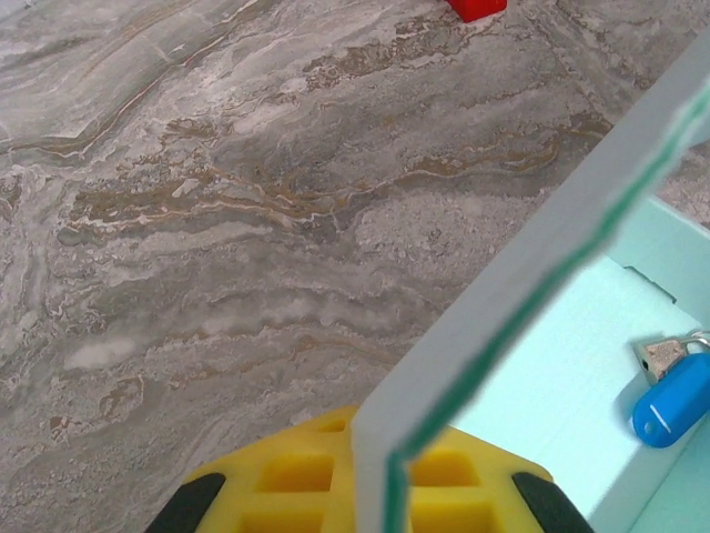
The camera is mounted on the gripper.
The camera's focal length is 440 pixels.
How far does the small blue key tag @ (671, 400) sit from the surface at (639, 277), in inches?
2.4
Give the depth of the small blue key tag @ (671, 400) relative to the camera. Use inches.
7.1
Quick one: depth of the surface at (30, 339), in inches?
8.3
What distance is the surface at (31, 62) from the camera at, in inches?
11.4
